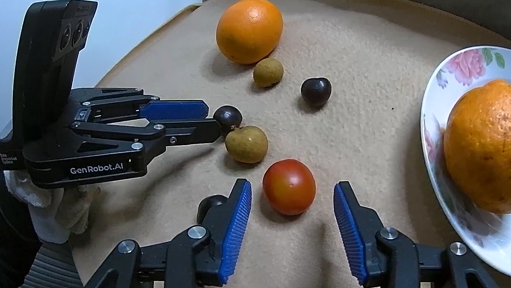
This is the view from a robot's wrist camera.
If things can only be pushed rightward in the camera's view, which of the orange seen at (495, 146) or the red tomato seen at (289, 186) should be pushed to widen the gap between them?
the orange
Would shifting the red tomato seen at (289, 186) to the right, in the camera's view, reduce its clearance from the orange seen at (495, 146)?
yes
